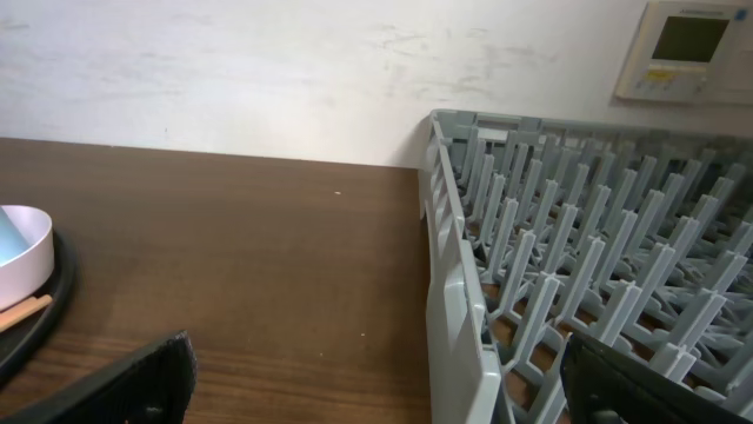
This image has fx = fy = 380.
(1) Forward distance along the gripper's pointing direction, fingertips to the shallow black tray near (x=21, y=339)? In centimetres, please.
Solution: About 14 centimetres.
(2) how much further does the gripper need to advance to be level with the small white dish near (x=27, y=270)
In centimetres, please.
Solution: Roughly 18 centimetres ahead of the tips.
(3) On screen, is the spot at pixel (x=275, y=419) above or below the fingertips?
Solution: The spot at pixel (x=275, y=419) appears below the fingertips in the frame.
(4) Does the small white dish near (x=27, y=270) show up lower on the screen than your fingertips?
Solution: No.
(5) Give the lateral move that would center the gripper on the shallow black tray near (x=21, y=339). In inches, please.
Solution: That's 10 inches to the left.
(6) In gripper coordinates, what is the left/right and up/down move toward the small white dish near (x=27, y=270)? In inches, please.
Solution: In the gripper's own frame, pointing the fingers straight at the small white dish near (x=27, y=270) calls for a shift of 11 inches to the left and 4 inches down.
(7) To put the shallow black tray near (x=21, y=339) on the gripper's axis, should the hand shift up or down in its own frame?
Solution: For pointing at the shallow black tray near (x=21, y=339), the required vertical shift in the gripper's frame is down.
